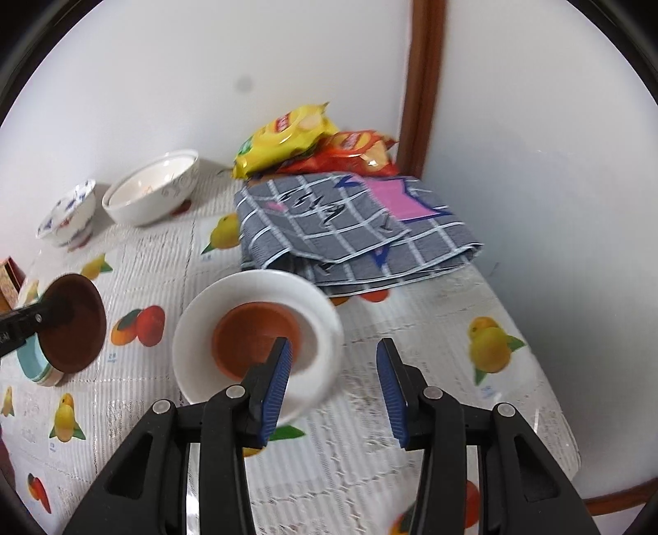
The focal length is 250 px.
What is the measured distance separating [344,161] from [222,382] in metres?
0.343

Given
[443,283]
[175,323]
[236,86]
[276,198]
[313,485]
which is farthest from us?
[236,86]

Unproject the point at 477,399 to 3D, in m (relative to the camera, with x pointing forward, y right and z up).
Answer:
(0.185, 0.130, -0.108)

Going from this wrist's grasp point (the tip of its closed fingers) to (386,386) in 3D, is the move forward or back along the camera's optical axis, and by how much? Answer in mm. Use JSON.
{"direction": "back", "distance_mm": 34}

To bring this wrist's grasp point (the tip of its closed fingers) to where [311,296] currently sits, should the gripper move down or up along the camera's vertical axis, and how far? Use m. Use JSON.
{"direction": "up", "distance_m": 0.025}

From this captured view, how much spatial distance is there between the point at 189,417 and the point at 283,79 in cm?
52.8

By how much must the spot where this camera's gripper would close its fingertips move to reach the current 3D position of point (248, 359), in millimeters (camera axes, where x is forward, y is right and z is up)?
(51, -67, -24)

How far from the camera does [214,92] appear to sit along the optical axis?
1.121 ft

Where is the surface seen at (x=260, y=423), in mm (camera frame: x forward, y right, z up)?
(68, -23, -45)

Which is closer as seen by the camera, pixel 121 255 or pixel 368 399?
pixel 368 399

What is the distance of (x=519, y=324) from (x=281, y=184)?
44.8 centimetres

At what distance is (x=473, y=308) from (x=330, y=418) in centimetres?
19.1

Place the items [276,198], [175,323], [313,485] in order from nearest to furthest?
[313,485], [175,323], [276,198]

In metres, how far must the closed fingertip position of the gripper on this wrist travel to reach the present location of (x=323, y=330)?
0.049

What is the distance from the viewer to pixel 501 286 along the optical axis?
0.389 m

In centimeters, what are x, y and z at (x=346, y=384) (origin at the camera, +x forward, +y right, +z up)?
(19.9, 1.0, -8.7)

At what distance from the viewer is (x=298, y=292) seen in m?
0.194

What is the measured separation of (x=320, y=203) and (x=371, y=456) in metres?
0.273

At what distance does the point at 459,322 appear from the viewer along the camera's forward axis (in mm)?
240

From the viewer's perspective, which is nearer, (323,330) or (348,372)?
(323,330)

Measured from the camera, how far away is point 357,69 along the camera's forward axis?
0.381 metres

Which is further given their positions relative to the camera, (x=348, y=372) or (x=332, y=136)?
(x=332, y=136)

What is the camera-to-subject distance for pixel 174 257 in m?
0.288

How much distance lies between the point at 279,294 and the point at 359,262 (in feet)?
0.325

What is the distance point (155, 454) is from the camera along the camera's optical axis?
0.044 m

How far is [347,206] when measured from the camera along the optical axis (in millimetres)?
307

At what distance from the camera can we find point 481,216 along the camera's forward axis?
405mm
